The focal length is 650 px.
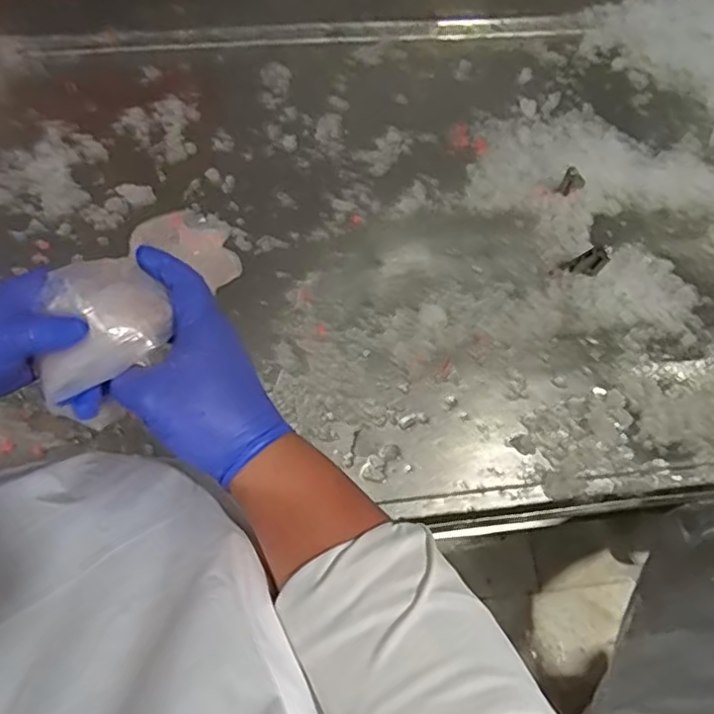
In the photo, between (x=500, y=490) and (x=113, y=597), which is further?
(x=500, y=490)

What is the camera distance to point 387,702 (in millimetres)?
303

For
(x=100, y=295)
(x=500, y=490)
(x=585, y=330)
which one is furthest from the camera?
(x=585, y=330)

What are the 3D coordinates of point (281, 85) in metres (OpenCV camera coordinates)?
(-0.105, -0.376, 0.900)

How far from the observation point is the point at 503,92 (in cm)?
92.2

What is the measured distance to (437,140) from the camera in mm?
885

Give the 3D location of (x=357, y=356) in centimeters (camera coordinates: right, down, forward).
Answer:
(0.1, -0.1, 77.6)

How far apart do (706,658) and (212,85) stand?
92.6 centimetres

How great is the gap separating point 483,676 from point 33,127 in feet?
2.822

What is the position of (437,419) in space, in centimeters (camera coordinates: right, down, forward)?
(9.5, 7.4, 76.2)

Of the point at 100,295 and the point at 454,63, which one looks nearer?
the point at 100,295

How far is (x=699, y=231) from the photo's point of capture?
0.870 metres

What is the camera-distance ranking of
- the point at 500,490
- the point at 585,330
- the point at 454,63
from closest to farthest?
1. the point at 500,490
2. the point at 585,330
3. the point at 454,63

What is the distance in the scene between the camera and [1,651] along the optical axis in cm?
24.2

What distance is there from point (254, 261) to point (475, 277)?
277 mm

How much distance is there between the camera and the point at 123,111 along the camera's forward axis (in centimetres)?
88.0

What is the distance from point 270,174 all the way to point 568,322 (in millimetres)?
429

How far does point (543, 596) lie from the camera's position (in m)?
1.417

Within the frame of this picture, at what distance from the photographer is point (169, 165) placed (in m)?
0.856

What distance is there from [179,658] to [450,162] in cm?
75.1

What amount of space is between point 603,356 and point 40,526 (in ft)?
2.209

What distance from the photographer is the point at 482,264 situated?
83.0cm

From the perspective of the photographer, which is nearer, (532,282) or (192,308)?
(192,308)
